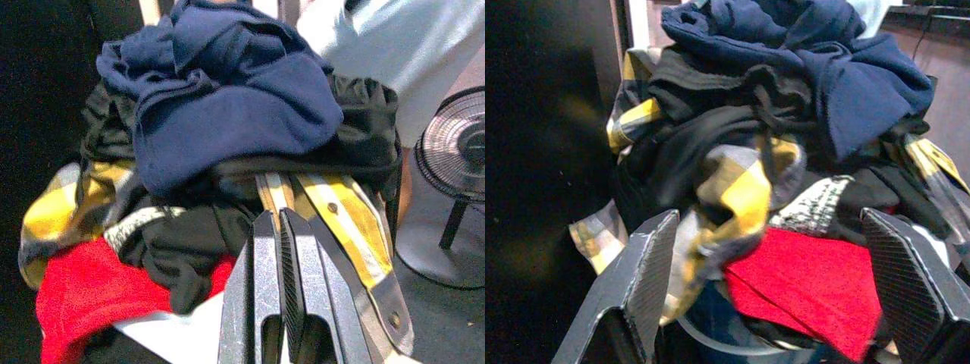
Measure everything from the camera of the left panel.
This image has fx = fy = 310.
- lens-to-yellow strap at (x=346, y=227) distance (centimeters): 23.1
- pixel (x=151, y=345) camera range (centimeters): 20.2
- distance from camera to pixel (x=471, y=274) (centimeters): 98.1
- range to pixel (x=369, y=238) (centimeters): 23.7
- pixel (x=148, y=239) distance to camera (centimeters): 21.9
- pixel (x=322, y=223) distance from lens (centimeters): 23.1
